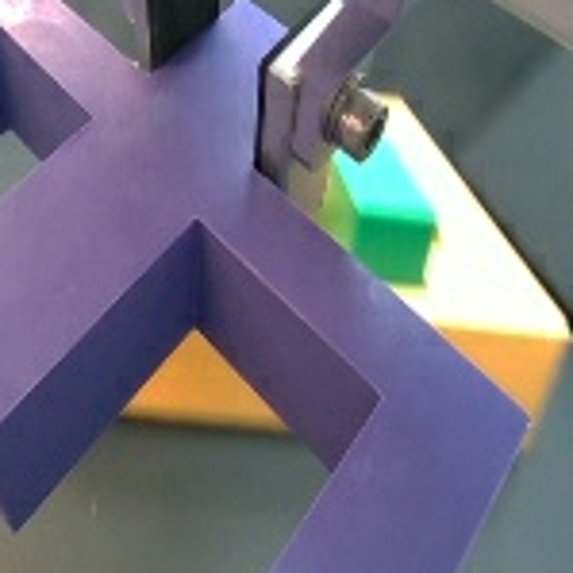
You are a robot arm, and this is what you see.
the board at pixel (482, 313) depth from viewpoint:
27.7cm
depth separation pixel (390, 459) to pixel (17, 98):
4.7cm
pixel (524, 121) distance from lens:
52.5cm
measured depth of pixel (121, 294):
10.7cm
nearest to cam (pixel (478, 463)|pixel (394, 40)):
pixel (478, 463)
